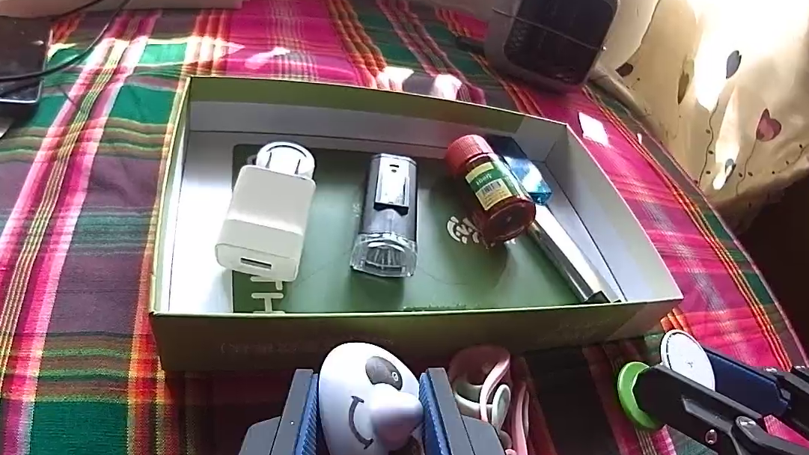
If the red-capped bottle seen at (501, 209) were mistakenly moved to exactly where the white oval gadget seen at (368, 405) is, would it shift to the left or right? Left
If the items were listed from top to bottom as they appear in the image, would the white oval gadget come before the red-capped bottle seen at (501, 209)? No
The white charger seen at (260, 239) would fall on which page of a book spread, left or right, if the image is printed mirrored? Right
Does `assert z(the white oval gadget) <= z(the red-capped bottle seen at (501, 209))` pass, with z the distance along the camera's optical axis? Yes
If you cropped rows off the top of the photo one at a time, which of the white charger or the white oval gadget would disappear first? The white charger
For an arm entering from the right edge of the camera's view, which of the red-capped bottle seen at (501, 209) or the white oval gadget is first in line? The red-capped bottle
